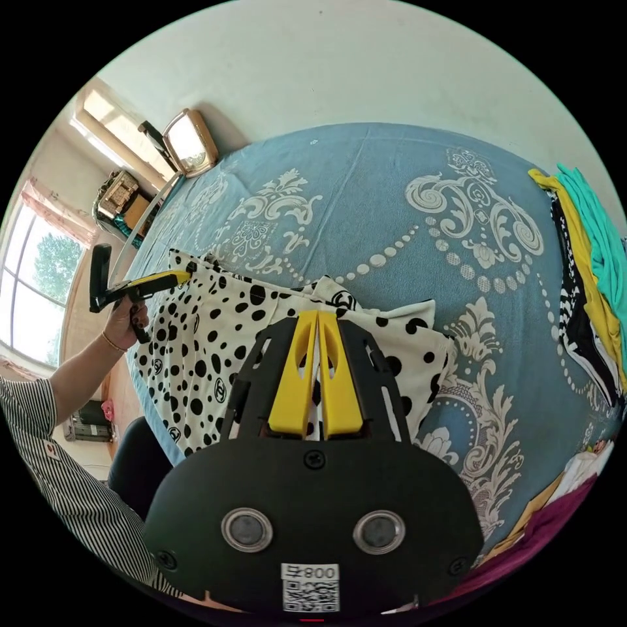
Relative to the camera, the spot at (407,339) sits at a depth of 20.6 cm.
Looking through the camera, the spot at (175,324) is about 41.9 cm away.
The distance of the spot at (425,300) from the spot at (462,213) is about 23.4 cm.
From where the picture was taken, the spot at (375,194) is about 33.8 cm away.
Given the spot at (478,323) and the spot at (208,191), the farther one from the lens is the spot at (208,191).
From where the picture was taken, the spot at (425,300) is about 23.0 cm away.
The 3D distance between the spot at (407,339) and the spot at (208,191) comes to 108.6 cm.
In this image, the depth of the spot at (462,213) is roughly 25.8 cm.
